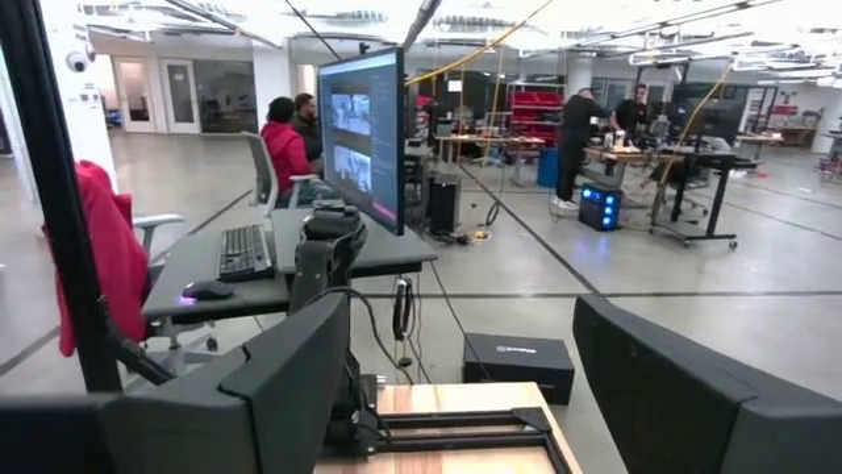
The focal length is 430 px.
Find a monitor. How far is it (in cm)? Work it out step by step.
Location: (361, 80)
Edge pixels: (361, 57), (361, 210)
Apparent size = 210 - 57 = 153 px
Actual size ~ 41.4 cm
Depth = focal length * actual size / apparent size = 430 * 41.4 / 153 = 116.4 cm
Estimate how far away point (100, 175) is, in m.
1.622
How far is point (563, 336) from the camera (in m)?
2.817
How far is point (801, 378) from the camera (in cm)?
249.4
